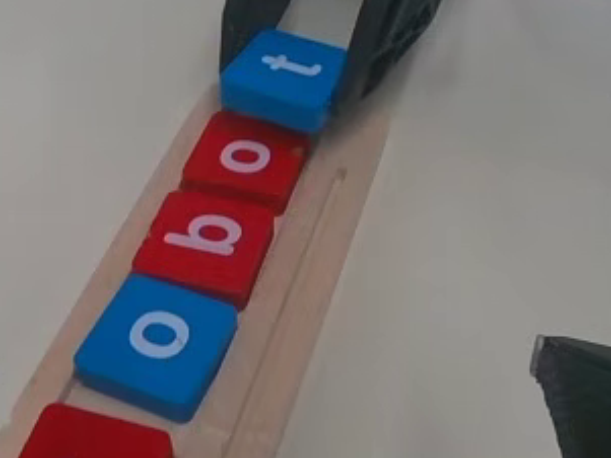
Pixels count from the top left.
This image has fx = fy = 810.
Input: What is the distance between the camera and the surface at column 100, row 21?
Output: 30.0 cm
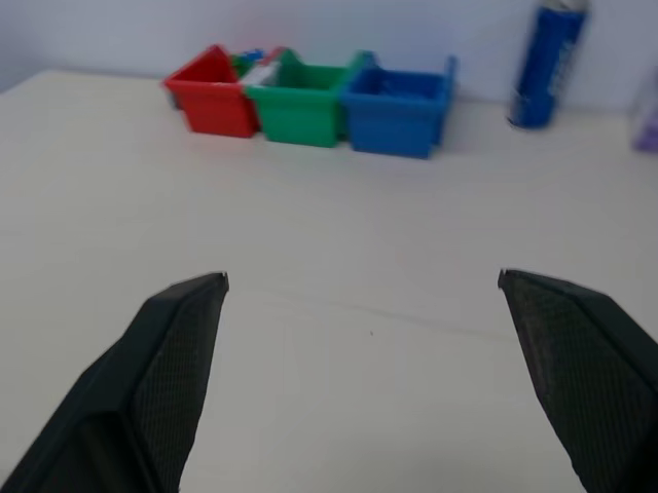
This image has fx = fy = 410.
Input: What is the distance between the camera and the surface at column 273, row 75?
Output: 59.4 cm
